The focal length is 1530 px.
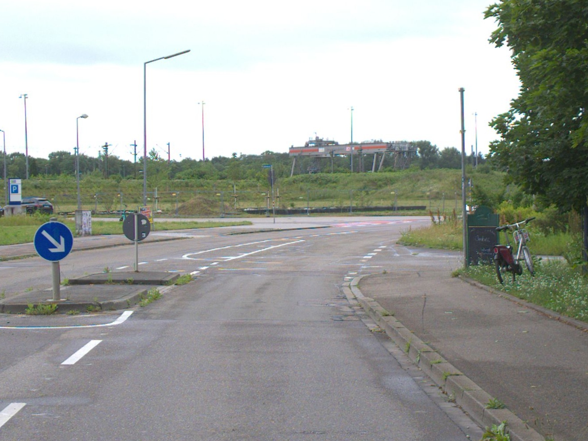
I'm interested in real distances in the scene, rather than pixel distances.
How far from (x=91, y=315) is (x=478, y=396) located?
11159 mm

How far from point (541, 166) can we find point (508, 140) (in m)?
0.74

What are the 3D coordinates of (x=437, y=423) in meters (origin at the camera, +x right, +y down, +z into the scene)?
(1.03, 1.46, 11.06)

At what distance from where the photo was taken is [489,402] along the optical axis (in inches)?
447

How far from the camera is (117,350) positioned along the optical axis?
16584 millimetres

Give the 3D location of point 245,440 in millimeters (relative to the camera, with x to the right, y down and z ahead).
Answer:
(-322, 1453, 10126)

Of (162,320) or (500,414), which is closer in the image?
(500,414)

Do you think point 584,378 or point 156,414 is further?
point 584,378

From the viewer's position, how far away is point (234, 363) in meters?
15.1

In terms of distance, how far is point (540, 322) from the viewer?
18373 mm

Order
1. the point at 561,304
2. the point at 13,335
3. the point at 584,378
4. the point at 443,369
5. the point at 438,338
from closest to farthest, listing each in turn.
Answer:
the point at 584,378 → the point at 443,369 → the point at 438,338 → the point at 13,335 → the point at 561,304

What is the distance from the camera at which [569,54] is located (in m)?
15.6

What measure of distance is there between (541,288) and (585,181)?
1775 mm

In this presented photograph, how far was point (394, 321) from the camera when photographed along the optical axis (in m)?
19.6

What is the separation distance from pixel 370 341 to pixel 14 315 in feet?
20.9

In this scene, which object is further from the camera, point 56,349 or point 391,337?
point 391,337

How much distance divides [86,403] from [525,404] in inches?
135

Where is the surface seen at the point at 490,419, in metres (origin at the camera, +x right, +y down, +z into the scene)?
(1.38, 1.39, 10.74)

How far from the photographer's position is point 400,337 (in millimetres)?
18188

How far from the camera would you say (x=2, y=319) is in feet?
69.8

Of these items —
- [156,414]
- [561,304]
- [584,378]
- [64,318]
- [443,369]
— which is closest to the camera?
[156,414]

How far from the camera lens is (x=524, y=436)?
9654 millimetres

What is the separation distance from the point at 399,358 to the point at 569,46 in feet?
11.8
